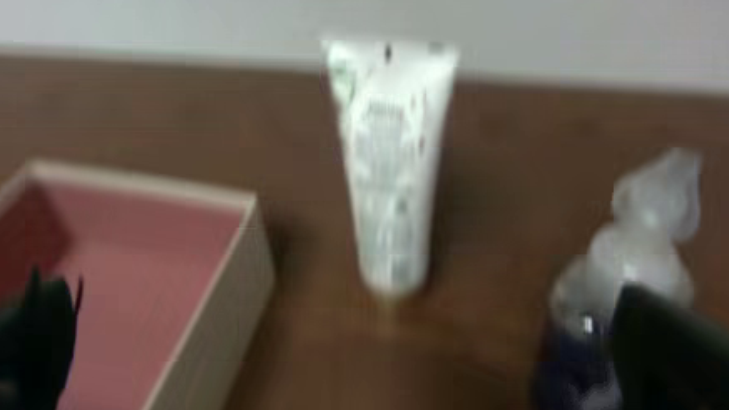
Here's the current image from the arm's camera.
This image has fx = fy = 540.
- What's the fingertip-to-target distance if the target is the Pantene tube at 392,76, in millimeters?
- approximately 203 mm
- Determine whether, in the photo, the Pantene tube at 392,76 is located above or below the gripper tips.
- above
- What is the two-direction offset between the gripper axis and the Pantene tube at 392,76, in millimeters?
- right: 26 mm, then down: 25 mm
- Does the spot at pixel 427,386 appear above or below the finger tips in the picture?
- below
